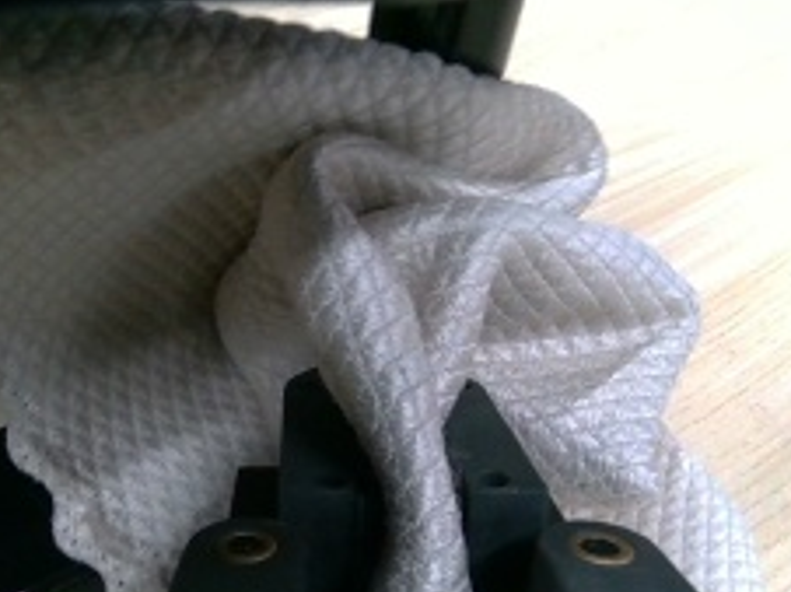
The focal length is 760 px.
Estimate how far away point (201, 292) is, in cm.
11.2
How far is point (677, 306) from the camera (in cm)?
11.3
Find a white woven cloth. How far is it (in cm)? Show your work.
Location: (257, 201)
Edges: (38, 477), (671, 272)
Apparent size = sqrt((671 - 38)**2 + (477 - 272)**2) = 665 px
True size ~ 9.4 cm
Distance = focal length * true size / apparent size = 760 * 9.4 / 665 = 10.7 cm
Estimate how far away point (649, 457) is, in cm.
10.7
